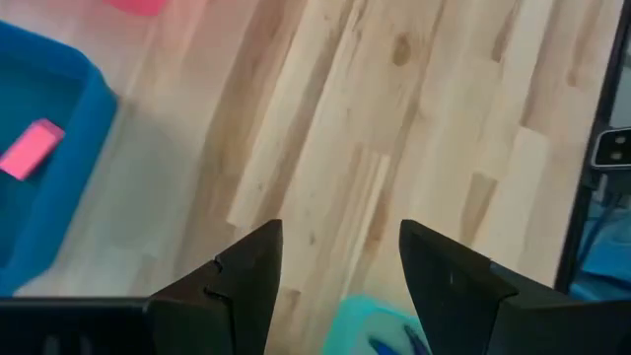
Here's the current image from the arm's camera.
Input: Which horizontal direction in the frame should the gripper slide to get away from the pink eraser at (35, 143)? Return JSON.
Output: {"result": "right"}
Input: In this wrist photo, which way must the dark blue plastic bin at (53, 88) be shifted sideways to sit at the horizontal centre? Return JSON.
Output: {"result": "right"}
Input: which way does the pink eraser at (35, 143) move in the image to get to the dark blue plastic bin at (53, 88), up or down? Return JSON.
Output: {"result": "up"}
